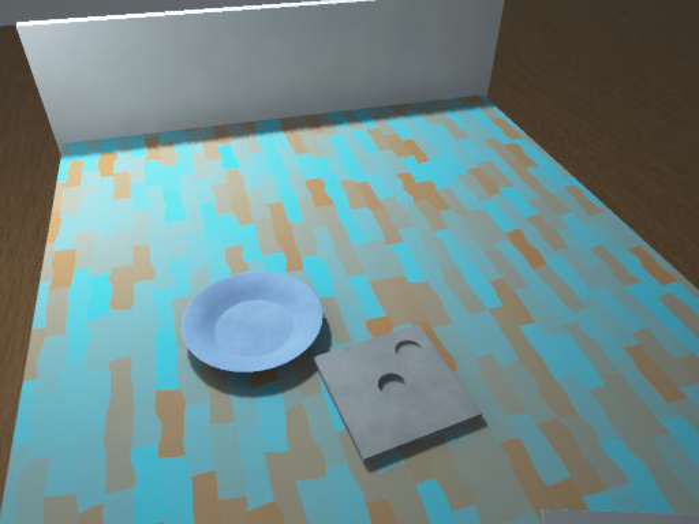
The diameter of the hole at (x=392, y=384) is 3 centimeters.
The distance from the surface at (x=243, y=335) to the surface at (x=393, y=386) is 21 centimeters.
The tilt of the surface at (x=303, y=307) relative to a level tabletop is 28 degrees.
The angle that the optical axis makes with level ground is 40 degrees.
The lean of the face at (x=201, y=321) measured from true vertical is 62 degrees.
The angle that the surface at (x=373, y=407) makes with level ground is 0 degrees.
